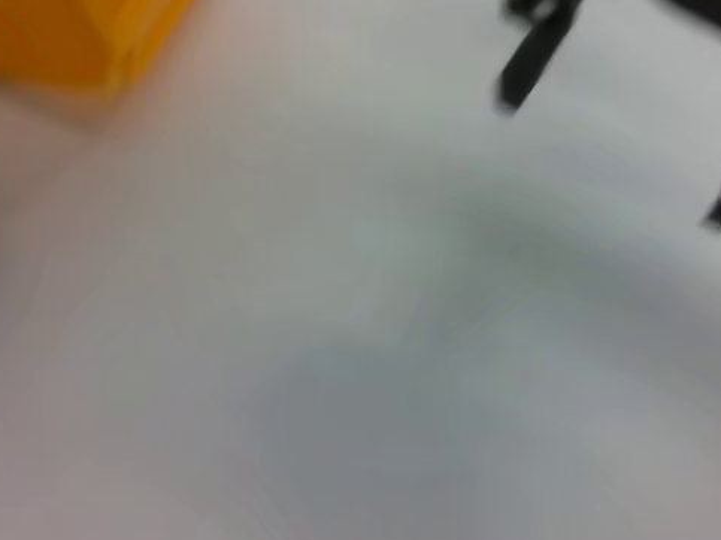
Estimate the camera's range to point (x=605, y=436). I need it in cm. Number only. 35.8
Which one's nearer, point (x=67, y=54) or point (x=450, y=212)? point (x=67, y=54)
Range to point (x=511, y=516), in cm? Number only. 33.1
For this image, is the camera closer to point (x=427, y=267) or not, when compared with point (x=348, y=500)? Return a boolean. False
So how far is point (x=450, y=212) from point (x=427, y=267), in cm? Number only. 3.2
